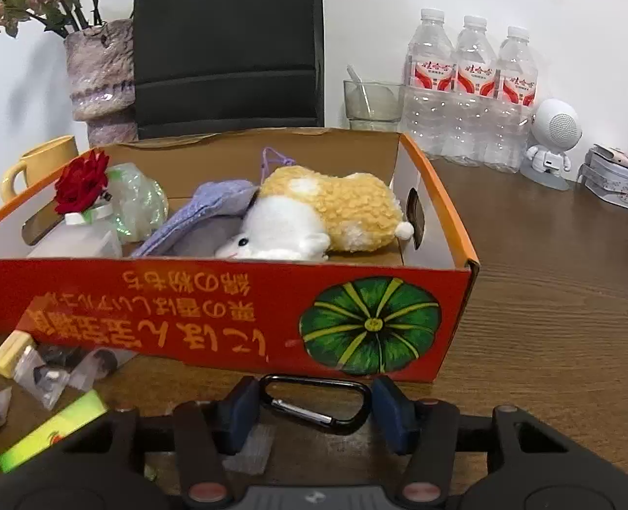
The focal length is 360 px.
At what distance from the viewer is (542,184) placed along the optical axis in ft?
1.496

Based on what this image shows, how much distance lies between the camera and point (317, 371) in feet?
0.563

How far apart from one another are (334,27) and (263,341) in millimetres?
489

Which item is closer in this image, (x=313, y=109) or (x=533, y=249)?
(x=533, y=249)

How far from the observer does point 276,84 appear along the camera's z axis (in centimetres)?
41.4

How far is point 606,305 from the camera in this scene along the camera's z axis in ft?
0.731

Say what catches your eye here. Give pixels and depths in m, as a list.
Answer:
- box [218, 318]: 0.158 m
- plush hamster [320, 207]: 0.234 m
- black carabiner [316, 404]: 0.161 m

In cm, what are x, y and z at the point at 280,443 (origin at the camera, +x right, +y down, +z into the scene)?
(-1.5, 8.2, 14.4)

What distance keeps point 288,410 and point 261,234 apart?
0.098 meters

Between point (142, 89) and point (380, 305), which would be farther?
point (142, 89)

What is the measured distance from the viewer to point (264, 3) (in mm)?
362

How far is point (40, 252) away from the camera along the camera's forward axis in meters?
0.214

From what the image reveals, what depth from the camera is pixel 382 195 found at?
24.9 centimetres

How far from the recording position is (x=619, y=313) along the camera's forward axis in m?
0.214

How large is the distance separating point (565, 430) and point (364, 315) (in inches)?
5.02

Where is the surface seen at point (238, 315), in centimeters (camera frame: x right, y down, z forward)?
(-3.3, 2.6, 15.5)

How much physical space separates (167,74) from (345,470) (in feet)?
1.607

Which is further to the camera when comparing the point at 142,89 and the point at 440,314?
the point at 142,89
